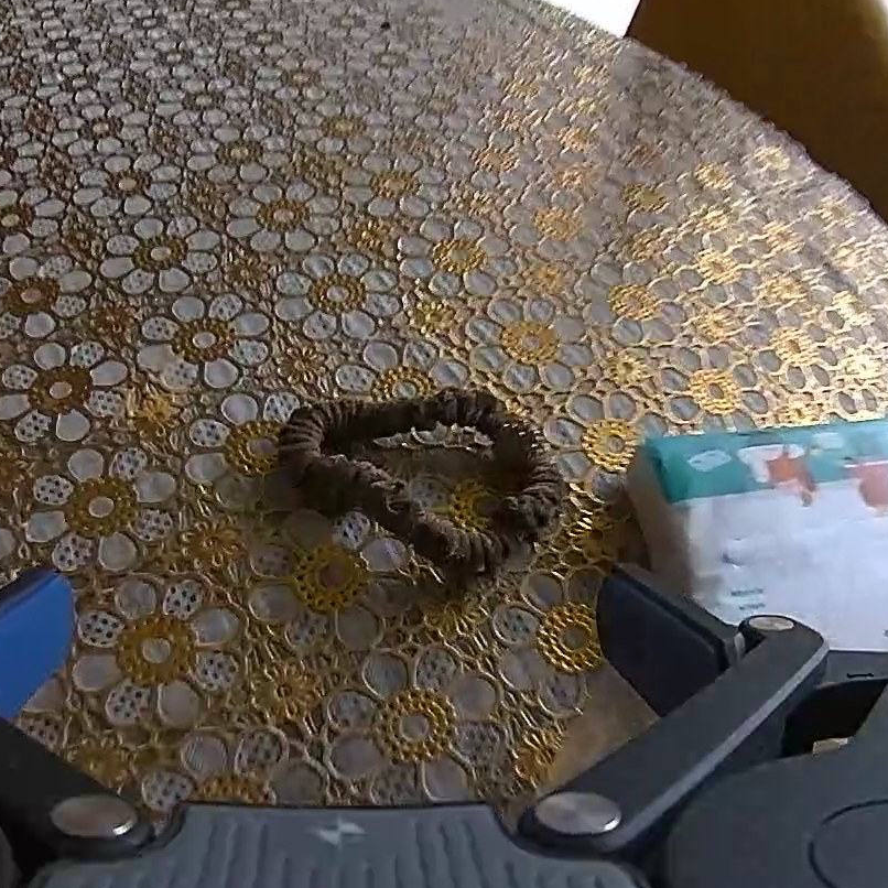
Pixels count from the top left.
Longest side of the brown hair scrunchie — how long in centimeters?
7.6 centimeters

Which of these two is further from the camera: the brown hair scrunchie, the gold floral cloth?
the gold floral cloth

